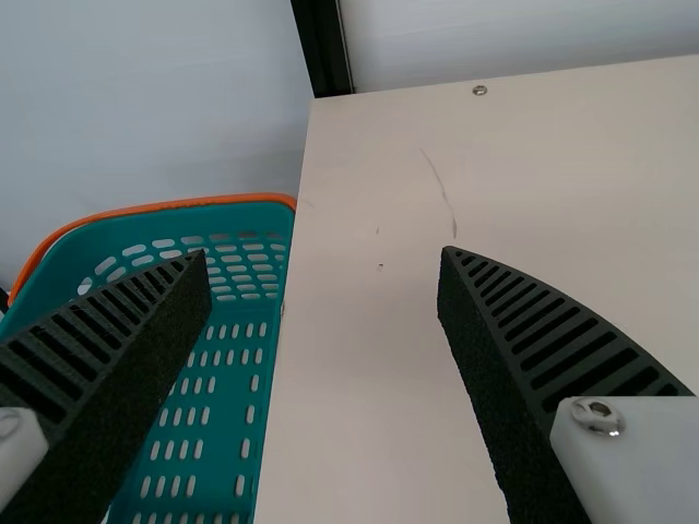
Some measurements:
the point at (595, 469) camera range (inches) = 2.4
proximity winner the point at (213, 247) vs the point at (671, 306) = point at (671, 306)
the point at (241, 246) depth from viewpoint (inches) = 19.3
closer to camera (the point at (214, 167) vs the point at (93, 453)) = point at (93, 453)
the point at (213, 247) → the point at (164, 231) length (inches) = 2.2
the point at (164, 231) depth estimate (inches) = 18.8
